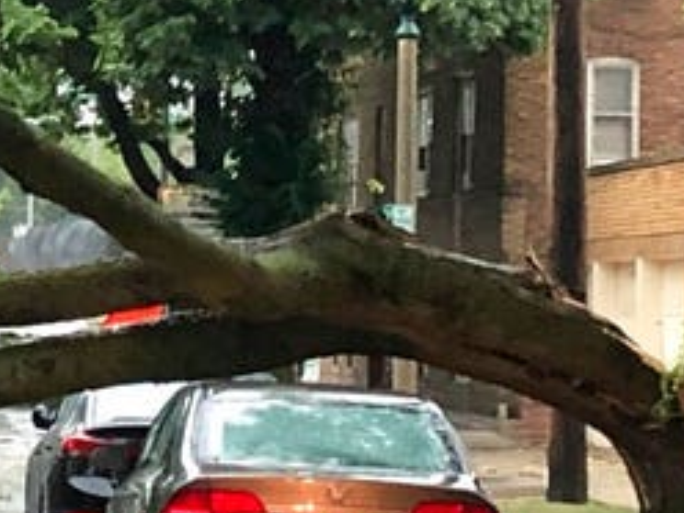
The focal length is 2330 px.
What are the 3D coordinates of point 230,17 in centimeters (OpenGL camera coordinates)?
(-142, 304, -2972)

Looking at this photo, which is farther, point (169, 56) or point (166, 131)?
point (166, 131)

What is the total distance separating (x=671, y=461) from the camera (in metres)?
13.9

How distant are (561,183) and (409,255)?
25.0 feet

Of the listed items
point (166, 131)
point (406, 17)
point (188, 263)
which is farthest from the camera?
point (166, 131)

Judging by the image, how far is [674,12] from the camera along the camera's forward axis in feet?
121

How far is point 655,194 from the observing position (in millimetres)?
30940

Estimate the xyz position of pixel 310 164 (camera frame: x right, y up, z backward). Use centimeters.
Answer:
(-46, 133, -3370)

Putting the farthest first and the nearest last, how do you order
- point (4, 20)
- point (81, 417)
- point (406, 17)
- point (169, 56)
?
1. point (169, 56)
2. point (406, 17)
3. point (81, 417)
4. point (4, 20)

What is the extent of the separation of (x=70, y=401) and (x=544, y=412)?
1821 cm

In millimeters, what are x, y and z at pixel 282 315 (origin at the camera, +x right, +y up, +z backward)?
(-318, -318, -12538)

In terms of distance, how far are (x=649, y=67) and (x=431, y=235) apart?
4.89m

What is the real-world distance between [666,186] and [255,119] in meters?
6.19

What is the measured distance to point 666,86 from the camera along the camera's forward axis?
1455 inches

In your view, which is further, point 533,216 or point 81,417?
point 533,216

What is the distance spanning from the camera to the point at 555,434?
863 inches

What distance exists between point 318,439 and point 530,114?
25.4 metres

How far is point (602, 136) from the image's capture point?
36.7 meters

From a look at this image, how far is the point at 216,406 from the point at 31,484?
221 inches

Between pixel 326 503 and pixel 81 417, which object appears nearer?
pixel 326 503

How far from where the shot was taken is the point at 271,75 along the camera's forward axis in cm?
3301

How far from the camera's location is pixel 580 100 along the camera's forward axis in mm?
20156

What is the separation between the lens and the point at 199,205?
3680 cm
